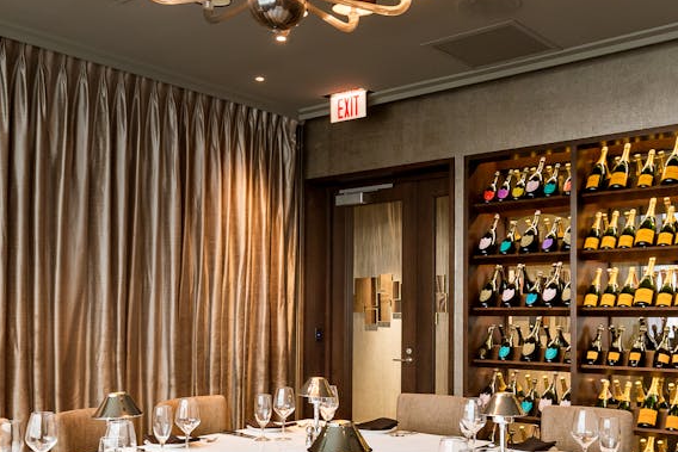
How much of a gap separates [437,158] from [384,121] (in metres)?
0.59

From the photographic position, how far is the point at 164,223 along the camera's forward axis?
532 cm

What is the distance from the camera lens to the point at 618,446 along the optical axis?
2837 millimetres

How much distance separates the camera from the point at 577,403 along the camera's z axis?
473 centimetres

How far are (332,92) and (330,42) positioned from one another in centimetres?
103

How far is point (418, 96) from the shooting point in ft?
18.9

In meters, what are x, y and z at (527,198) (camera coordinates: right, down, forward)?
(1.25, -0.17, 5.12)

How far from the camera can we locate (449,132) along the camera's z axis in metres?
5.58

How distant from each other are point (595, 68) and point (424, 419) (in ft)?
8.43

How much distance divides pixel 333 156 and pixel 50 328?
105 inches

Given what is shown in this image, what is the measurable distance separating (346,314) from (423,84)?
1.97m

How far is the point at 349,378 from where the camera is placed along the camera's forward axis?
247 inches

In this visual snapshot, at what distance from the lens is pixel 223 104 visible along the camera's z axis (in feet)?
19.3

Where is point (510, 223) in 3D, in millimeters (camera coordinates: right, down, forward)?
(1220, -7, 5483)

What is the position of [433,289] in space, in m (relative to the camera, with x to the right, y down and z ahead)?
(0.71, 0.48, 5.72)

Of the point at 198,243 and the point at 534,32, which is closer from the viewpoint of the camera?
the point at 534,32

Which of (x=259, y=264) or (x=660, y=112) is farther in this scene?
(x=259, y=264)

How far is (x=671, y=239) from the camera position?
452 cm

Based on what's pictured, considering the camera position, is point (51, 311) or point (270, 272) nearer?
point (51, 311)

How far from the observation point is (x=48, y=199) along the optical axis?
4.70 meters

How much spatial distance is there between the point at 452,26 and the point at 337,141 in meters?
1.94
